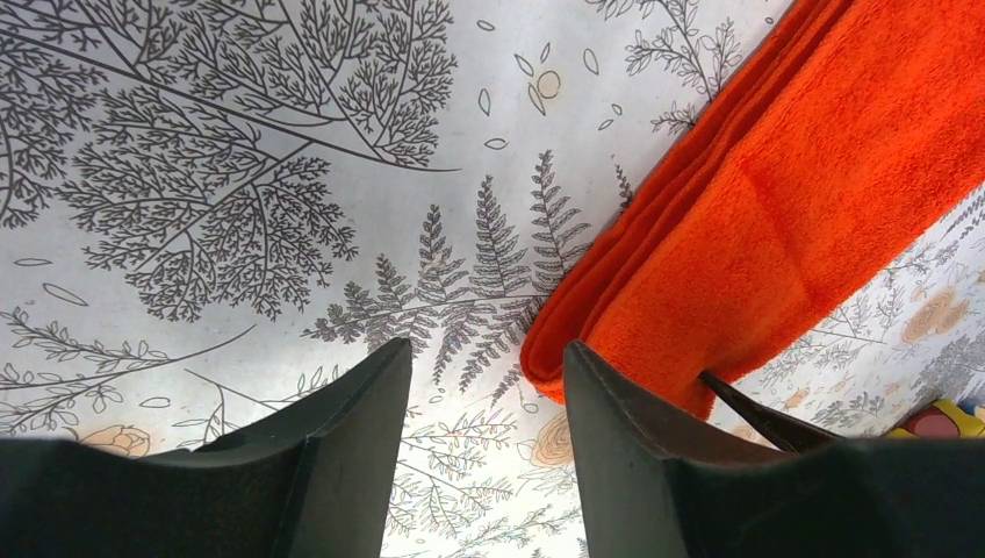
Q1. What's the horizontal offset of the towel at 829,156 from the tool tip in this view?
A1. 12.7 centimeters to the right

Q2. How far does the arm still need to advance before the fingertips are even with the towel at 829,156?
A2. 7.4 centimeters

